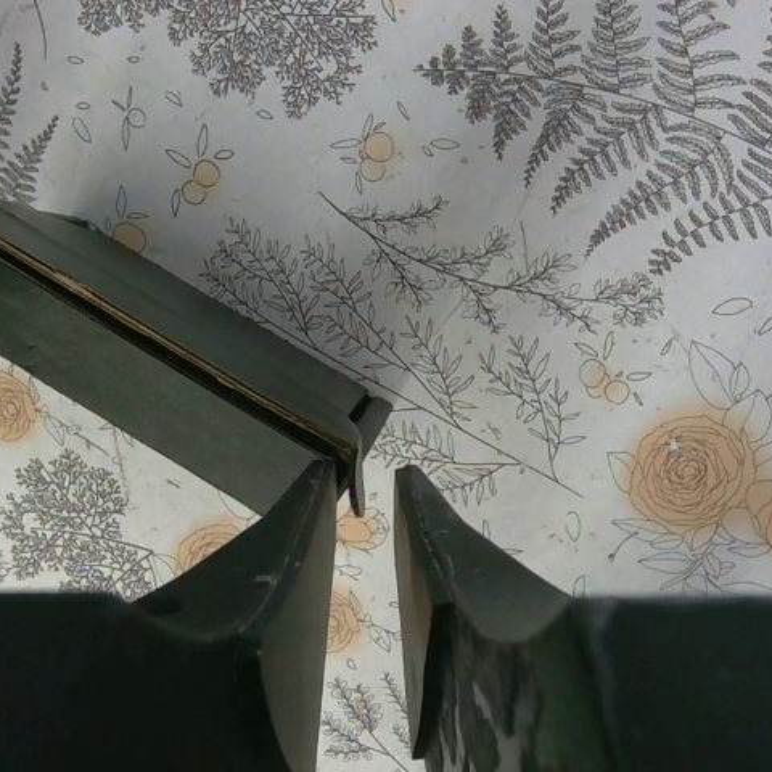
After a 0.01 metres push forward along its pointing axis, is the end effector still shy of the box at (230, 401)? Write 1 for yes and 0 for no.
1
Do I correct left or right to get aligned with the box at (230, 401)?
left
